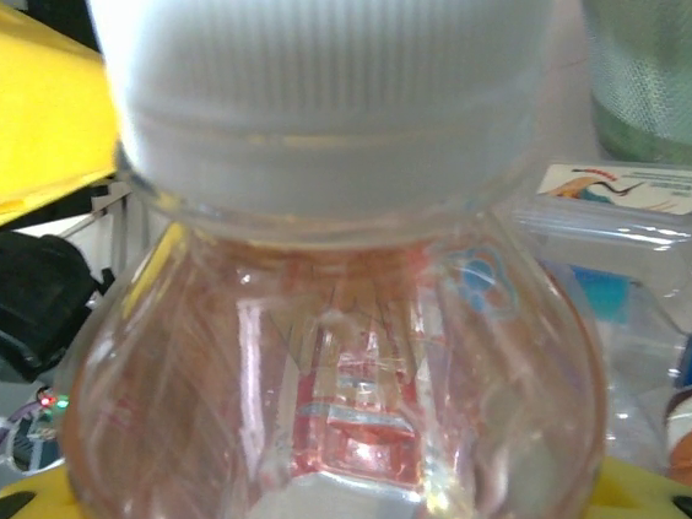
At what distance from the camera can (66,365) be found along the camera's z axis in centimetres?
32.9

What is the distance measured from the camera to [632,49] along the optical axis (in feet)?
0.83

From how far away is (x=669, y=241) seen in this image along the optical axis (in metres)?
0.23

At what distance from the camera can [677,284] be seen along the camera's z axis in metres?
0.25

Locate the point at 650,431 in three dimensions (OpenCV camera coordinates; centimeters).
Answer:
(11.9, 6.7, 18.5)

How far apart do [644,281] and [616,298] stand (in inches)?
1.67

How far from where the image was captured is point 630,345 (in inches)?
8.27

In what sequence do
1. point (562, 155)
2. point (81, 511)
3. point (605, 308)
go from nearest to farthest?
1. point (81, 511)
2. point (605, 308)
3. point (562, 155)

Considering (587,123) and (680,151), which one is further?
(587,123)

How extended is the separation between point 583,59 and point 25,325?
1.622ft

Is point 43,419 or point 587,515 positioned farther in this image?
point 43,419

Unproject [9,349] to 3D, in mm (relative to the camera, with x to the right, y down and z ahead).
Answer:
(-208, 55, 293)

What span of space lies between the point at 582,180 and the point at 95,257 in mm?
520

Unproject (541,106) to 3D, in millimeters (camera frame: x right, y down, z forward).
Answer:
(170, -133, 420)

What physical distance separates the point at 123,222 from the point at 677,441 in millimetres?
587

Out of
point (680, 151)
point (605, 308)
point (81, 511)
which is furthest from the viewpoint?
point (680, 151)

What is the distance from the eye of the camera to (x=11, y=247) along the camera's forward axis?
0.30m

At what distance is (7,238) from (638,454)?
362 millimetres

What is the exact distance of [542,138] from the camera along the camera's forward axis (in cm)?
39.3

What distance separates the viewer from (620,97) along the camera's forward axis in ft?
0.93

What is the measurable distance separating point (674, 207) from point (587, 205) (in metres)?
0.04

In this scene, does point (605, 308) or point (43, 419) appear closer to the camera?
point (605, 308)

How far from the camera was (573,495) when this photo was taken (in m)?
0.06
